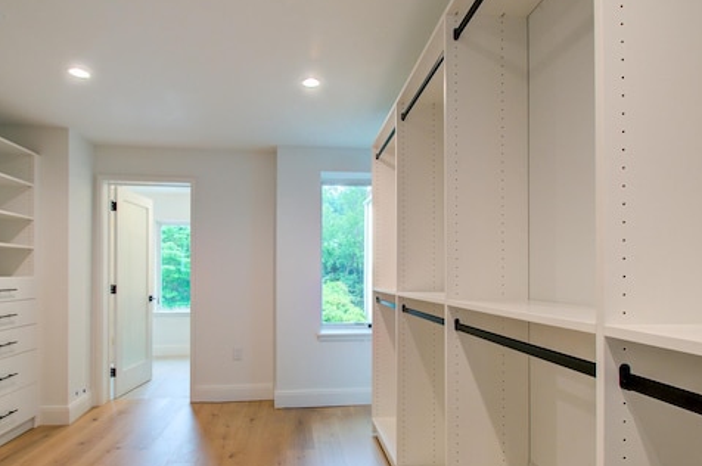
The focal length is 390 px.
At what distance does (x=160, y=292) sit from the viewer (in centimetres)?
579

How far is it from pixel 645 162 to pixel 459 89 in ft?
2.68

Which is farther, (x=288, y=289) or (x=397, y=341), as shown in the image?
(x=288, y=289)

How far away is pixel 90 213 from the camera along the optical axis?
3431 mm

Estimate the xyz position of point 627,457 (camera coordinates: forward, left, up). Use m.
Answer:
(0.69, -0.48, -0.39)

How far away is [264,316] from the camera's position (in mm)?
3678

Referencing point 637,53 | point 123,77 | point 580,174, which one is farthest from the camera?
point 123,77

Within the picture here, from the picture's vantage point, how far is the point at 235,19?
1.79 meters

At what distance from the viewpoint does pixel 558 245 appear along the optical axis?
4.32ft

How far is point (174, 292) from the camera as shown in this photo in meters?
5.86

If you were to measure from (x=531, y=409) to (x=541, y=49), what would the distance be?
128 centimetres

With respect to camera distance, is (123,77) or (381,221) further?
(381,221)

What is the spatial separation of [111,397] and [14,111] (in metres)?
2.59

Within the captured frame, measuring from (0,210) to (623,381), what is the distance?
3851 mm

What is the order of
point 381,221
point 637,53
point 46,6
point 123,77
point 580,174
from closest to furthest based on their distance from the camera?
1. point 637,53
2. point 580,174
3. point 46,6
4. point 123,77
5. point 381,221

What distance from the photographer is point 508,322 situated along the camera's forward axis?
1.38 m

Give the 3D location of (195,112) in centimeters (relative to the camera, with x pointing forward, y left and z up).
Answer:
(284, 116, 89)

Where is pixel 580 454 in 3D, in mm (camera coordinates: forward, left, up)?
(1199, -692, -677)

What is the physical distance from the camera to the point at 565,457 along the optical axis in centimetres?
126

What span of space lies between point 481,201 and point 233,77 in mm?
1696

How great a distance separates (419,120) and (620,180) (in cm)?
165

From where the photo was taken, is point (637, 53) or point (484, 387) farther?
point (484, 387)

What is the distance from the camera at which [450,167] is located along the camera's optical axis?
1.40 metres
